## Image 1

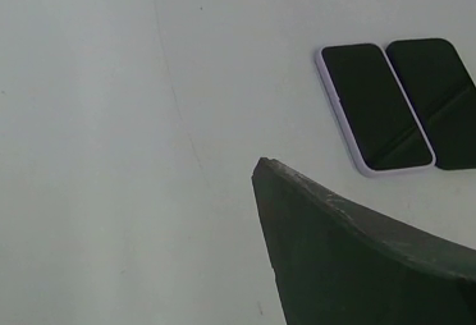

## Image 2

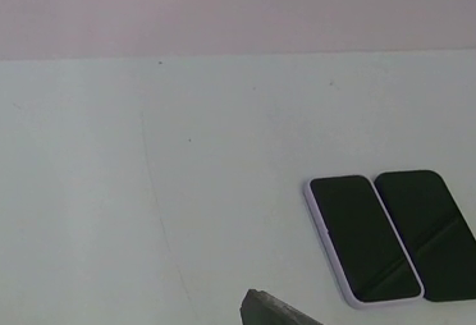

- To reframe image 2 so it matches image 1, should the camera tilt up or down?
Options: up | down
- down
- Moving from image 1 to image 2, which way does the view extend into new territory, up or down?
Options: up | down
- up
